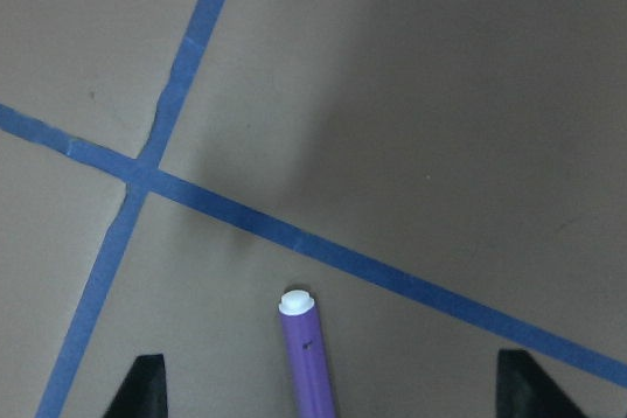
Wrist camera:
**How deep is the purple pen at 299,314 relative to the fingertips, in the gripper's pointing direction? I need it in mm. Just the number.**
57

